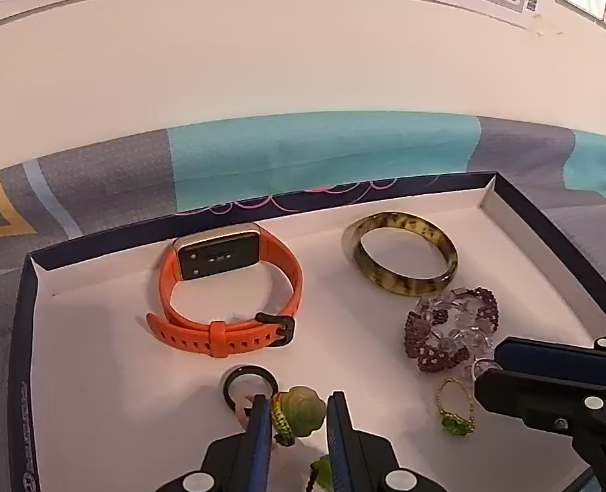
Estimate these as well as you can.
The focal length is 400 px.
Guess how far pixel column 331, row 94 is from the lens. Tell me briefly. Its depth is about 0.269 metres.
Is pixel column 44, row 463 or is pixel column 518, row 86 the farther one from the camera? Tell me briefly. Pixel column 518, row 86 sits farther back.
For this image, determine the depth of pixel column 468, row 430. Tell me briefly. Close to 0.140 metres.
